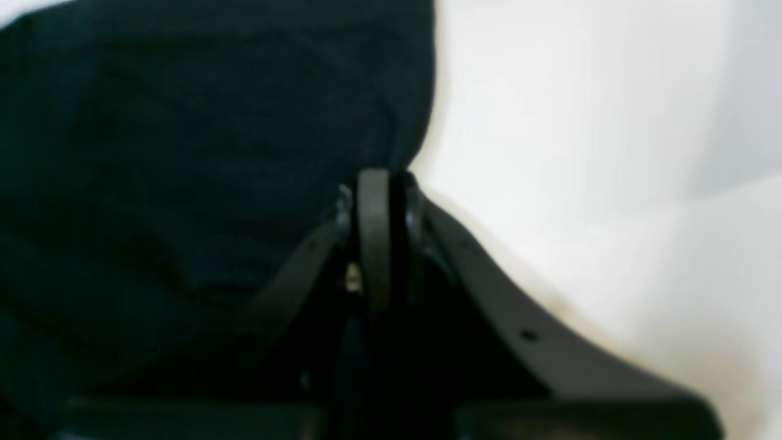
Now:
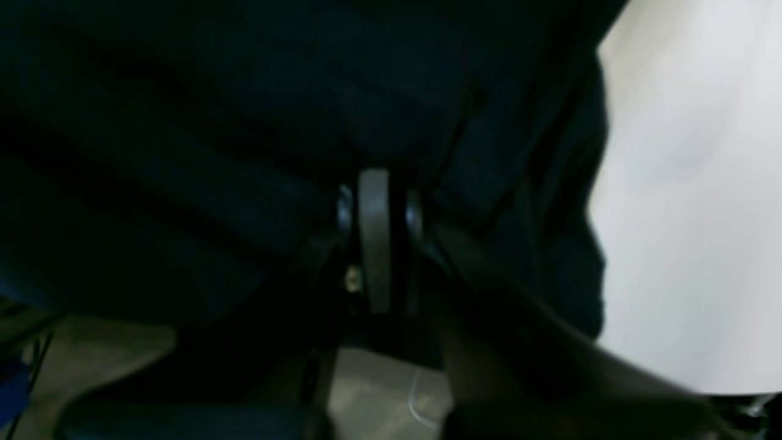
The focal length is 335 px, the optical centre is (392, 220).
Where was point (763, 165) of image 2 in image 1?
out of view
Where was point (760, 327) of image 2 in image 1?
out of view
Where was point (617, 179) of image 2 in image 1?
out of view
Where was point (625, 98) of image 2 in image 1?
out of view
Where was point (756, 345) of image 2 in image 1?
out of view
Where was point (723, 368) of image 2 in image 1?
out of view
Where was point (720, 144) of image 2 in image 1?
out of view
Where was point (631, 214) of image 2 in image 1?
out of view
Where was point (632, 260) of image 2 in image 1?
out of view
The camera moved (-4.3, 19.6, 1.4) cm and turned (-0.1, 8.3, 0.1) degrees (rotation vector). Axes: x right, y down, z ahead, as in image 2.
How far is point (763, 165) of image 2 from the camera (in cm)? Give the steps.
Same point in image 1: out of view, so can't triangulate
Estimated depth ≈ 14.9 cm
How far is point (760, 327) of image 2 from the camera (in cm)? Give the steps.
Same point in image 1: out of view, so can't triangulate
Estimated depth ≈ 16.2 cm
